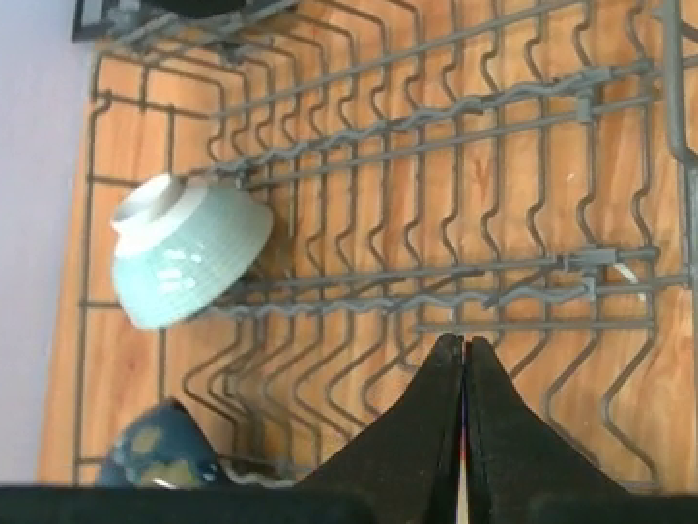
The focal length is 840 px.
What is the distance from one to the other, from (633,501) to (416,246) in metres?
0.439

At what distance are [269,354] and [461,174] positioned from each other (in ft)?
0.625

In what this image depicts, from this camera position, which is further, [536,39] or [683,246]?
[536,39]

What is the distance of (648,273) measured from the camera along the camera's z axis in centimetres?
35.7

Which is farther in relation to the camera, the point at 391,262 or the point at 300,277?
the point at 300,277

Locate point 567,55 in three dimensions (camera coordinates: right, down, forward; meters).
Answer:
(0.108, -0.102, 0.400)

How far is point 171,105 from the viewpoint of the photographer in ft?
2.265

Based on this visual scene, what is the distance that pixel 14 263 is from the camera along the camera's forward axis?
796 mm

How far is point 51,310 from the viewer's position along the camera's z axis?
82.1cm

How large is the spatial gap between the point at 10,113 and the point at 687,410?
65.0 cm

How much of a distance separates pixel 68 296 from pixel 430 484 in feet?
2.540

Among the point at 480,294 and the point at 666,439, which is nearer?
the point at 666,439

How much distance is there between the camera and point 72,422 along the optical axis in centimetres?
78.0

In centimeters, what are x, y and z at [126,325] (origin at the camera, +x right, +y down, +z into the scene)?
(-17.9, 5.2, 71.7)

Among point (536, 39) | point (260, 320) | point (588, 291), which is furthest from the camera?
point (260, 320)

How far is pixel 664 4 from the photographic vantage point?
255 millimetres

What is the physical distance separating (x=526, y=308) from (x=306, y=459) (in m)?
0.192

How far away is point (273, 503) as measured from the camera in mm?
35

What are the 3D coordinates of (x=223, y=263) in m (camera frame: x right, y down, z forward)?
(-0.073, 0.001, 0.512)

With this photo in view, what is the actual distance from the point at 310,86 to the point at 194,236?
12.4 cm

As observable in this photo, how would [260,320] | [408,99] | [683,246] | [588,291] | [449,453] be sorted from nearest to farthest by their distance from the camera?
[449,453]
[683,246]
[588,291]
[408,99]
[260,320]

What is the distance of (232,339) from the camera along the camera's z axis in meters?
0.602

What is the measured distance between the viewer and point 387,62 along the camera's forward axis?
1.610 feet
